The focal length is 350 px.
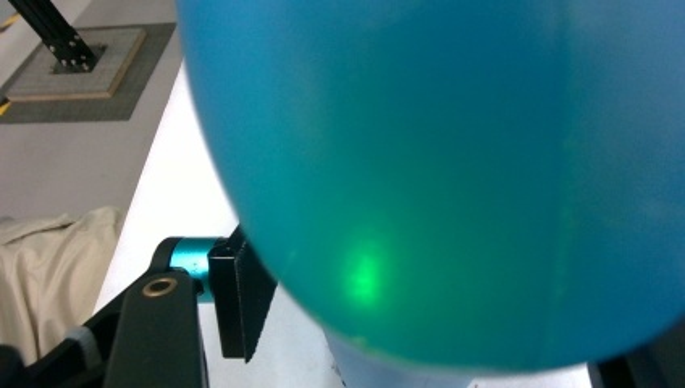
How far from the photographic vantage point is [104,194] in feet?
3.60

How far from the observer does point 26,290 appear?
0.994ft

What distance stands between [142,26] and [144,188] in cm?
180.1

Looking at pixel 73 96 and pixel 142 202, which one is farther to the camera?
pixel 73 96

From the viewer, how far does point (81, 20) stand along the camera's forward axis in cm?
170.9

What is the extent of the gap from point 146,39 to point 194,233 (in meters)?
1.74

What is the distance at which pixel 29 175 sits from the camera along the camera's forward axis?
1.17 meters

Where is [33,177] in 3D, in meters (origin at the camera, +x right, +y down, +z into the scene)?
(-1.030, -0.055, 1.163)

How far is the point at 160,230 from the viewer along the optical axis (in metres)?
0.20

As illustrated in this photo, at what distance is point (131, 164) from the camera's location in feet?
3.82

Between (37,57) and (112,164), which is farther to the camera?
(37,57)

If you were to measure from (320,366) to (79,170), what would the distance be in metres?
1.33

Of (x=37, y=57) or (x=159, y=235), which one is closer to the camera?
(x=159, y=235)

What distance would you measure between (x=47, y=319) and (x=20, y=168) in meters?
1.24

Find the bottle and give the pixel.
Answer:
(453,162)

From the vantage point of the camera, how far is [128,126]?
4.145 ft

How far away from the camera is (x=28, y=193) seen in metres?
1.13

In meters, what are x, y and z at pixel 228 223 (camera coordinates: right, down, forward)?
(-0.065, 0.017, 0.201)
